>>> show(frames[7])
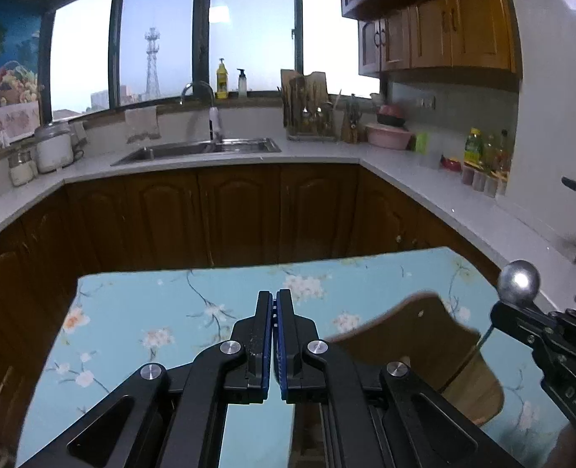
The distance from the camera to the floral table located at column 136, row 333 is thirty centimetres.
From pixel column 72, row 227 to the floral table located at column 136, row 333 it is one hundred twelve centimetres.
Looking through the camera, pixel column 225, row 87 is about one hundred thirty-five centimetres away.
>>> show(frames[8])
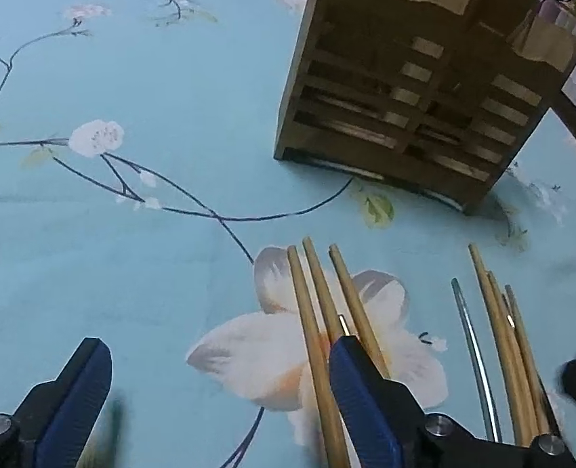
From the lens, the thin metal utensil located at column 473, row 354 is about nineteen centimetres away.
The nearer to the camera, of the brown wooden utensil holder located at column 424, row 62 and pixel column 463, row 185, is the brown wooden utensil holder located at column 424, row 62.
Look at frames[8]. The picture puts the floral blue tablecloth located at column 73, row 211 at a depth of eighteen centimetres.
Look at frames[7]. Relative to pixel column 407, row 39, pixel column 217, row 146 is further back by forty-one centimetres.
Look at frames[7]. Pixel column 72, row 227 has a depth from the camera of ninety-seven centimetres.
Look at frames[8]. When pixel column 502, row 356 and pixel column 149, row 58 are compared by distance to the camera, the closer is pixel column 502, row 356.
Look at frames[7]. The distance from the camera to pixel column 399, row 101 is one hundred fifty-three centimetres.
